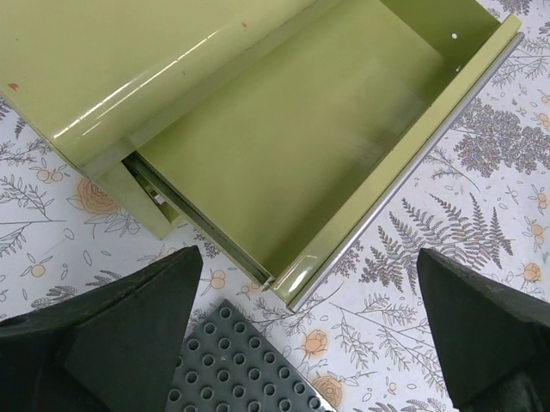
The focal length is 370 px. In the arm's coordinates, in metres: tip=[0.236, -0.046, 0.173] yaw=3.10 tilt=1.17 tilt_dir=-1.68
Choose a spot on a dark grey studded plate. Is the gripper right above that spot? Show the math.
Dark grey studded plate: pixel (236, 377)
Where the gripper would land: (297, 266)
Gap right in the picture: about -0.026 m
Gap up in the picture: about -0.065 m
Picture right, in the arm's axes = (cos(yaw), sin(yaw)) = (cos(3.10), sin(3.10)) = (-0.999, 0.042)
Picture up, in the arm's axes = (-sin(yaw), cos(yaw)) = (-0.042, -0.999)
Move = gap right * picture right + gap up * picture up = -0.026 * (-0.999, 0.042) + (-0.065) * (-0.042, -0.999) = (0.029, 0.064) m
Goal = tip + move = (0.236, -0.046) + (0.029, 0.064) = (0.265, 0.018) m
Length of the move = sqrt(0.029^2 + 0.064^2) = 0.070 m
Lined up (within 0.02 m)? 0.070 >= 0.02, so no
